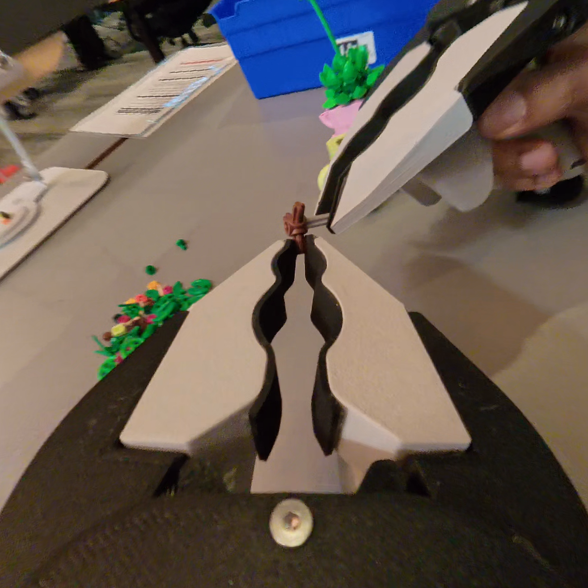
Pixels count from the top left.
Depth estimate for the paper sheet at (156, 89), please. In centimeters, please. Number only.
59.6
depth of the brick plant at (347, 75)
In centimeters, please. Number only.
24.8
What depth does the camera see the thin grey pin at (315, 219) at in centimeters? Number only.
14.7
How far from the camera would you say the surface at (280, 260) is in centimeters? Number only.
11.9
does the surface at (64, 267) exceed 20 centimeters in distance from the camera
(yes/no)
Yes.
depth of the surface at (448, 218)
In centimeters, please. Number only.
23.9
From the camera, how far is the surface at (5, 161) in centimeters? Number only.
289.9
